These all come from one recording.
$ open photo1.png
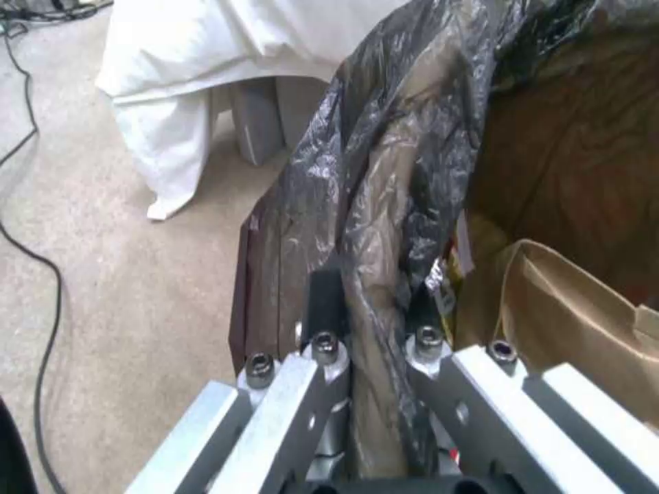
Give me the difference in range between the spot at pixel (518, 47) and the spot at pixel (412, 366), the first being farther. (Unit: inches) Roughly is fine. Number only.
2

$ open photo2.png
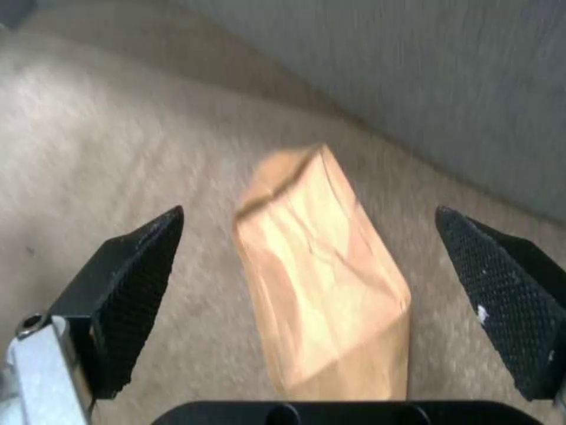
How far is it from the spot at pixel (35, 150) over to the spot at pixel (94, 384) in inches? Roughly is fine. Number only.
20

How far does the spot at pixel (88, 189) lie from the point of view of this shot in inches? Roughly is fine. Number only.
15

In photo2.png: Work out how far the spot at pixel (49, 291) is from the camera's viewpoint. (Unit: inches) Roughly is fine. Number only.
13

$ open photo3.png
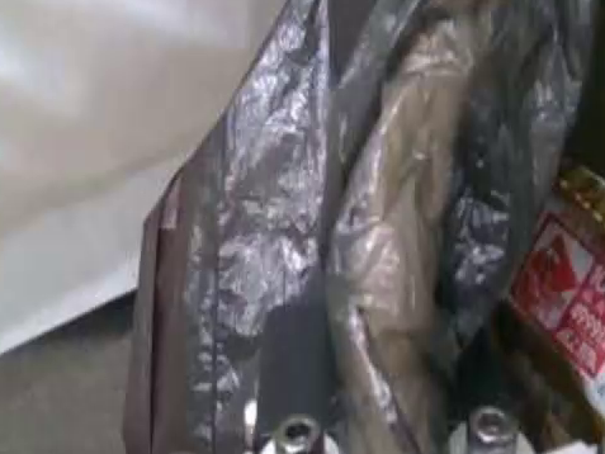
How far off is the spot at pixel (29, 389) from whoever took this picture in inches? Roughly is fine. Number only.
15

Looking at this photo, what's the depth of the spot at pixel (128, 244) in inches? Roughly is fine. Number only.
10

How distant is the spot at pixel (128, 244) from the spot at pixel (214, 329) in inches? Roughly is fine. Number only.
5

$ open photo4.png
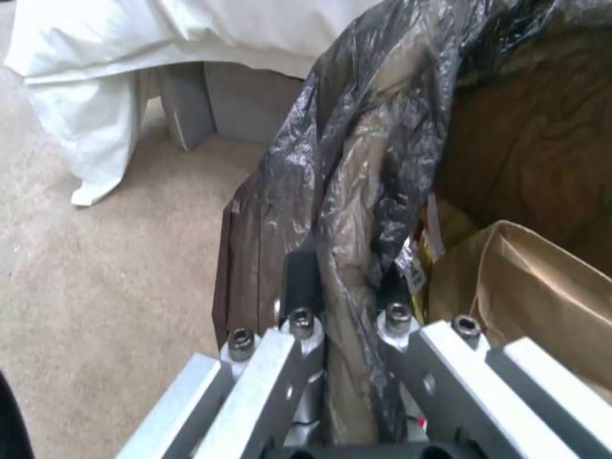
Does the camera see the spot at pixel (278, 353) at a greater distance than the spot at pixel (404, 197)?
no

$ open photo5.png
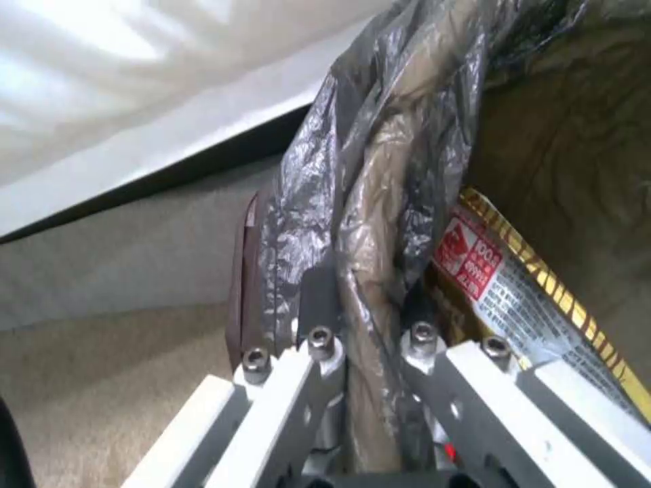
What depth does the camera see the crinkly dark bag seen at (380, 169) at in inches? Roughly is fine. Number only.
4

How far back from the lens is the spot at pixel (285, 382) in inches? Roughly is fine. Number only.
3

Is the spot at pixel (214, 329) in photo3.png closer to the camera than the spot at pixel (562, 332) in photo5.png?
yes

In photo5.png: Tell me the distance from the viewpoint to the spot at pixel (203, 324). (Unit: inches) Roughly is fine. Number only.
20

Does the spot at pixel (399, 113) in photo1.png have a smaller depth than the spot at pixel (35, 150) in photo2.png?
yes

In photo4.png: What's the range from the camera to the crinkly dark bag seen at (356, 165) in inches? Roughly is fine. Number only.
4

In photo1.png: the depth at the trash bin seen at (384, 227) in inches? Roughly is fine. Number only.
4

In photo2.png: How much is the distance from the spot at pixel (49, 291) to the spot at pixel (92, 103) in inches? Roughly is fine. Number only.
9

